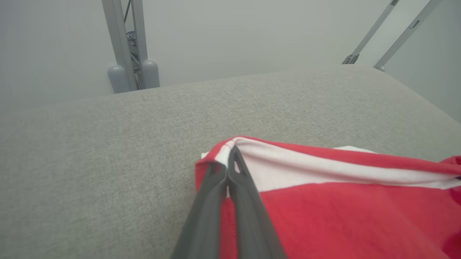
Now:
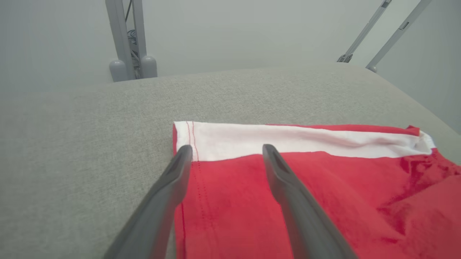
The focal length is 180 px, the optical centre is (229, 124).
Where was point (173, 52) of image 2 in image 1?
[176, 55]
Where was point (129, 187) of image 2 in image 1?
[136, 243]
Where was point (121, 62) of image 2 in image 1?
[120, 68]
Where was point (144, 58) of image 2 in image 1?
[145, 62]
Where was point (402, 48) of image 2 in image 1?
[412, 48]
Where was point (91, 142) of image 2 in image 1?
[86, 180]
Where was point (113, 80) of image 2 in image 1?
[113, 88]
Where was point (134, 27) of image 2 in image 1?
[133, 28]
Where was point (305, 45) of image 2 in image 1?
[313, 45]
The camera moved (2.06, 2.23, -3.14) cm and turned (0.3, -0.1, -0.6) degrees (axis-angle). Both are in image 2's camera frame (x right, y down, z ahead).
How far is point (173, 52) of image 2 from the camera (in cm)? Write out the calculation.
Same point in image 1: (176, 55)
Lens distortion: small
With the camera's turn undone = (176, 55) rotated by (-0.3, 0.1, 0.6) degrees = (177, 56)
Parallax in x = 177 - 173 = 4 px, too small to triangulate
Estimated depth ≈ 50.4 cm
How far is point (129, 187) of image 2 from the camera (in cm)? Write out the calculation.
Same point in image 1: (136, 243)
Lens distortion: small
With the camera's turn undone = (136, 243) rotated by (-0.3, 0.1, 0.6) degrees = (135, 243)
Parallax in y = 243 - 187 = 56 px
Pixels from centre = 243 - 124 = 119 px
Depth = (focal length · move down - pixels from centre · move ahead) / parallax = (180 · 2.23 - 119 · (-3.14)) / 56 = (401.4 - (-373.66)) / 56 = 775.06 / 56 = 13.8 cm
